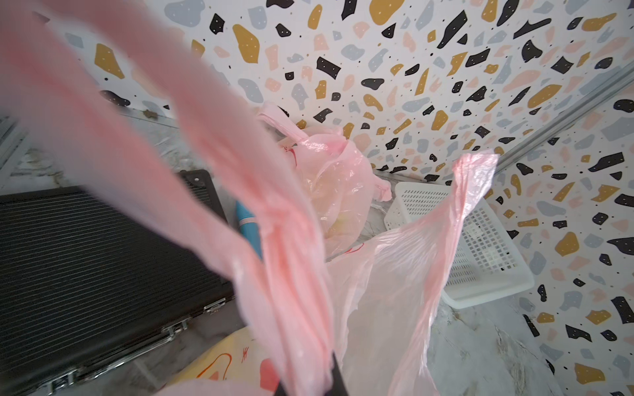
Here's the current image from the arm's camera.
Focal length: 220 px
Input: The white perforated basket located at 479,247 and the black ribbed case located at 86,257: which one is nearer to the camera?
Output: The black ribbed case is closer to the camera.
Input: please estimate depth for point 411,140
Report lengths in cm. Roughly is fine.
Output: It's 64 cm away.
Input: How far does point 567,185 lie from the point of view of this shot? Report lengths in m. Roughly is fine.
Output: Maybe 0.61 m.
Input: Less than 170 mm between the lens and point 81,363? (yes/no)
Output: no
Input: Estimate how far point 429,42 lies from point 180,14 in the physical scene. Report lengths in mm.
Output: I'd say 441 mm.
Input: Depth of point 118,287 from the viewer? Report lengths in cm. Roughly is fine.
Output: Roughly 26 cm.
